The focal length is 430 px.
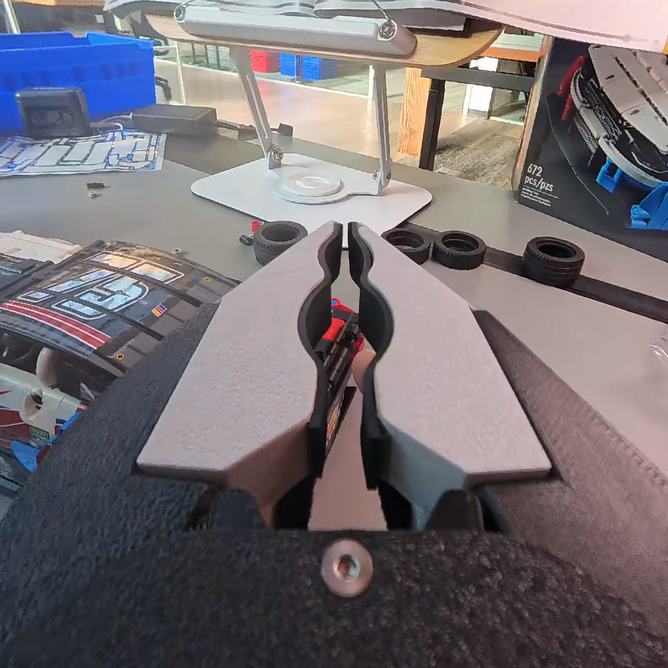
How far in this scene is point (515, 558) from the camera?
0.180ft

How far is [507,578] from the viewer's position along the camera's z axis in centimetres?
5.3

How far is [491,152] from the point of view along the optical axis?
8.796 ft

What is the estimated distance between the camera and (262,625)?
0.168 feet

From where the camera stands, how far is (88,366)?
6.66 inches

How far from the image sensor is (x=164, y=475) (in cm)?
6.9

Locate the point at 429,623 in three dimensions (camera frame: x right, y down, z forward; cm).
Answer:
(1.0, 2.9, 5.1)

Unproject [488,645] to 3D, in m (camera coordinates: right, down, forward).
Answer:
(0.016, 0.030, 0.049)

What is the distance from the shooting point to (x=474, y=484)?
0.066 metres

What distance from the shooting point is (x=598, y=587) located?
53 mm

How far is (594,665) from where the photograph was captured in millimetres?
48
